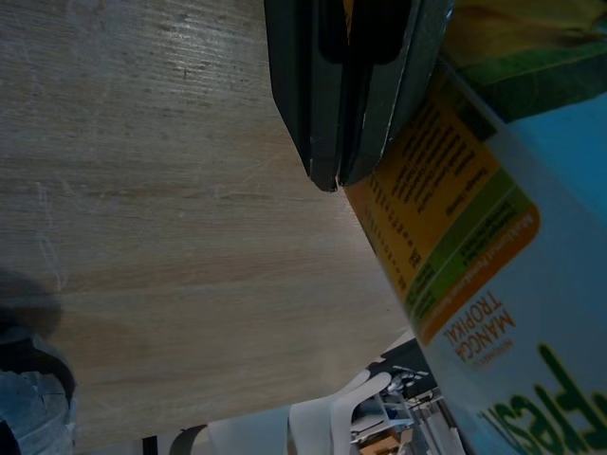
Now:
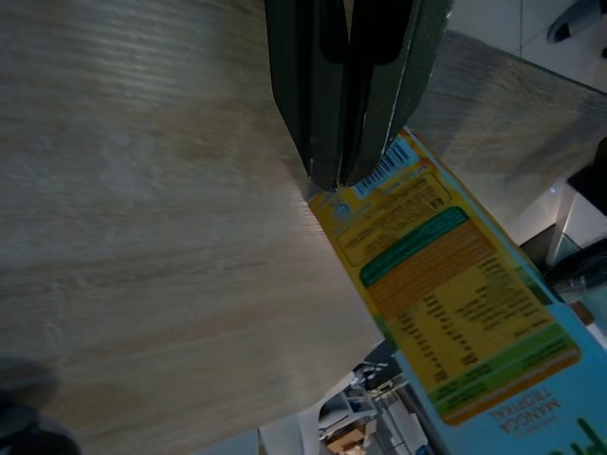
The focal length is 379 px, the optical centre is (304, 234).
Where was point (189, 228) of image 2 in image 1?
[178, 136]
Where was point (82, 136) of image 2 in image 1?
out of view
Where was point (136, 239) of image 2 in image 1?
[119, 140]
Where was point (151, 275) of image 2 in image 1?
[141, 191]
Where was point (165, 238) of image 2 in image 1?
[152, 145]
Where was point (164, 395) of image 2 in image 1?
[172, 347]
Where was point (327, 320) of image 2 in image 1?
[346, 287]
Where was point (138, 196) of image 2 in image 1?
[116, 82]
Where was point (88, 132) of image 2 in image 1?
out of view
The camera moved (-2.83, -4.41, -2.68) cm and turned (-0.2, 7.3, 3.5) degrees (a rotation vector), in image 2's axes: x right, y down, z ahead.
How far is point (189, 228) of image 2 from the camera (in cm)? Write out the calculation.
Match in image 1: (178, 136)
Lens distortion: small
Corrected for the turn = (178, 136) rotated by (0.2, -7.3, -3.5) degrees = (115, 139)
Parallax in y = 139 - 228 = -89 px
Pixels from centre = 139 - 234 = -95 px
Depth = (focal length * move down - pixels from centre * move ahead) / parallax = (379 * (-4.41) - (-95) * (-2.68)) / (-89) = (-1671.39 - 254.6) / (-89) = -1925.99 / (-89) = 21.6 cm
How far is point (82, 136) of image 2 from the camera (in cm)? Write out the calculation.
Match in image 1: out of view, so can't triangulate
Depth ≈ 14.7 cm
